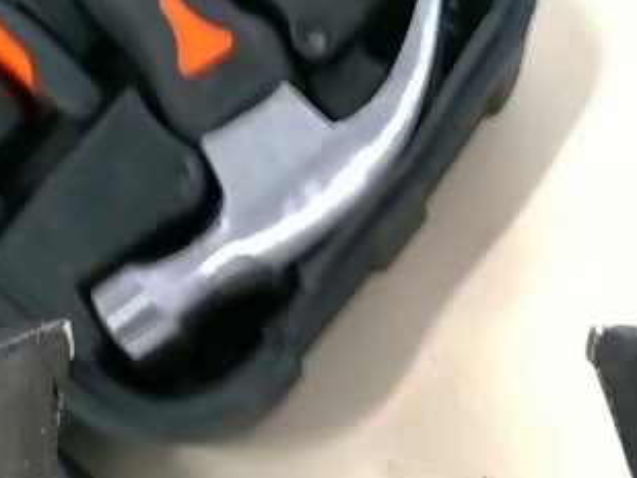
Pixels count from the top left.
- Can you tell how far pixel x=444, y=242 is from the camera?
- 182 mm
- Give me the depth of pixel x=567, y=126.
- 187 mm
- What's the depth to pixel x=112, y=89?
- 188 mm
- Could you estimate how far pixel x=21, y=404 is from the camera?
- 81 mm
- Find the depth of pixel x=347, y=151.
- 168 mm
